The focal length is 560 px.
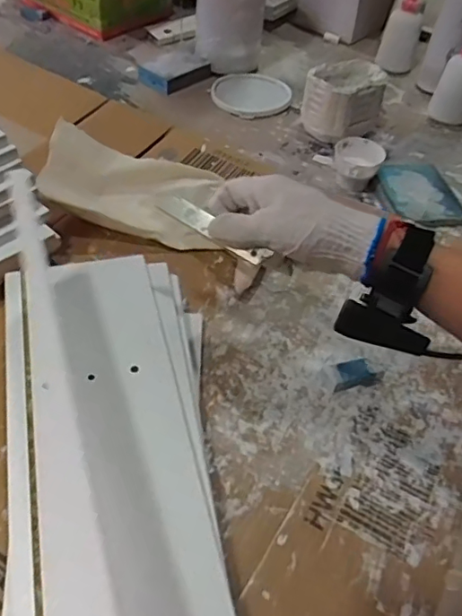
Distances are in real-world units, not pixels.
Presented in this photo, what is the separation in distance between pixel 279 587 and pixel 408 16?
2.948ft

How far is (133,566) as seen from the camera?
0.332 m

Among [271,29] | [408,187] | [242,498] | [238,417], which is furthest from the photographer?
[271,29]

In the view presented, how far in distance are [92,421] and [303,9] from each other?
3.204ft

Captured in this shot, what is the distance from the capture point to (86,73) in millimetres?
883

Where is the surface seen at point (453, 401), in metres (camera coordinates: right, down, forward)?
(0.204, 0.086, 0.516)

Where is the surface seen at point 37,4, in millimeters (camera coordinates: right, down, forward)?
(-351, -551, 987)

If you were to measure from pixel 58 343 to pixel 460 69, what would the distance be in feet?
2.378

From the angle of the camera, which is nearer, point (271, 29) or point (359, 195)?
point (359, 195)

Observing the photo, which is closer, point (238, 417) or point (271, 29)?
point (238, 417)

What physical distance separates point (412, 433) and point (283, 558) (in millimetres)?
159

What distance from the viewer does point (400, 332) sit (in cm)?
43.8

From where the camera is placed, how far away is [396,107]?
2.972ft

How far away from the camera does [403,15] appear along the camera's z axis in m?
0.914

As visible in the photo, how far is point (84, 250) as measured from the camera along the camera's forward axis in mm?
611

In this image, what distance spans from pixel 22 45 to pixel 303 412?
0.822m

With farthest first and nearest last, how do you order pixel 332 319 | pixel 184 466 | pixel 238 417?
pixel 332 319 > pixel 238 417 > pixel 184 466

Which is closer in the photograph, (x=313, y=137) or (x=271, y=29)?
(x=313, y=137)

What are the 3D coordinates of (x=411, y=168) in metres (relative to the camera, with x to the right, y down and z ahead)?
(0.250, -0.194, 0.766)

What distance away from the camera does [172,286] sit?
51.6cm

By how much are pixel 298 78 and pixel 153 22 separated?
298 millimetres

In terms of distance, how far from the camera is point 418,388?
52.1cm

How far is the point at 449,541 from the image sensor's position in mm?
429
